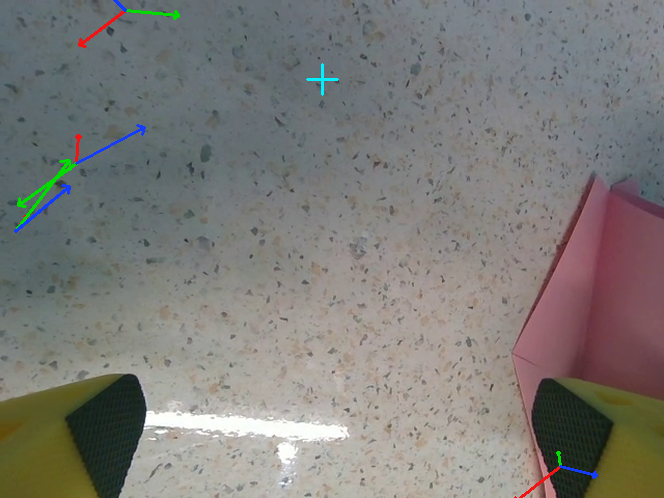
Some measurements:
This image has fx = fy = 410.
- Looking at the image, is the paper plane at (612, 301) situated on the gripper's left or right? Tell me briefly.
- Should be right.
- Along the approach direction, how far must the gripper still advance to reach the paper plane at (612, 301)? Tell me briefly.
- Approximately 103 mm.
